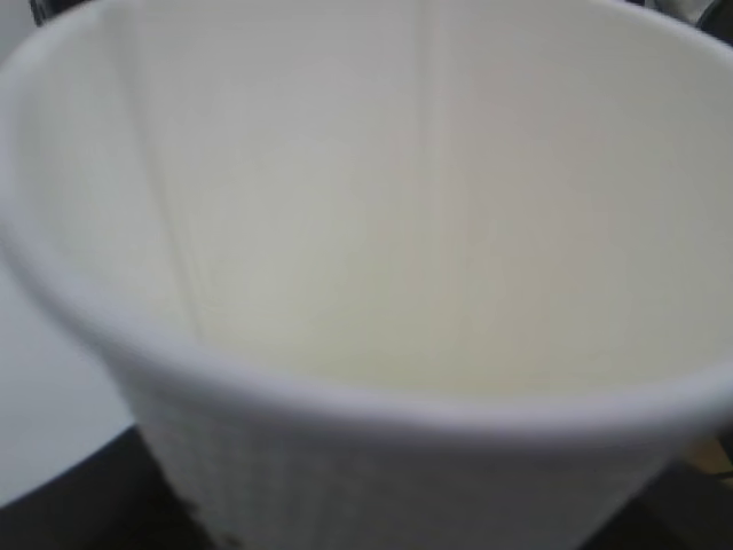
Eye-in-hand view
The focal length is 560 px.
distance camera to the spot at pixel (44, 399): 12 in
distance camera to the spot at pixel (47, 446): 11 in
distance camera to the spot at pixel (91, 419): 12 in
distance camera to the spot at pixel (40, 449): 11 in
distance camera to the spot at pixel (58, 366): 13 in
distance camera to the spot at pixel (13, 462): 11 in
